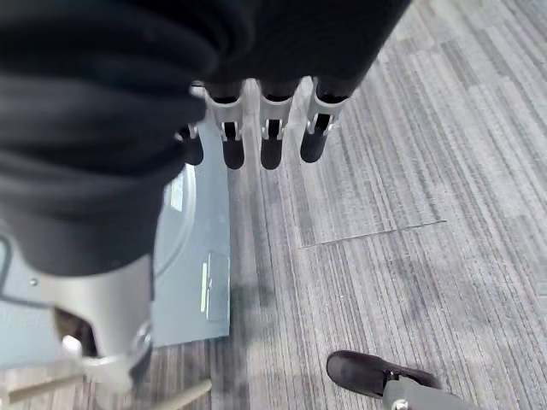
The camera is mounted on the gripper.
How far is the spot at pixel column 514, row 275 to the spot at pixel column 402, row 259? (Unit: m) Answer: The spot at pixel column 514, row 275 and the spot at pixel column 402, row 259 sit about 0.176m from each other.
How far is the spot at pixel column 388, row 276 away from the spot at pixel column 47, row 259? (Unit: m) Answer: Between the spot at pixel column 388, row 276 and the spot at pixel column 47, row 259, the distance is 0.547m.
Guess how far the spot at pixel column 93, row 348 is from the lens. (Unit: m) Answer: The distance from the camera to the spot at pixel column 93, row 348 is 0.102m.
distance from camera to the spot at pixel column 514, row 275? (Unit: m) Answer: From where the picture was taken, the spot at pixel column 514, row 275 is about 0.461m away.
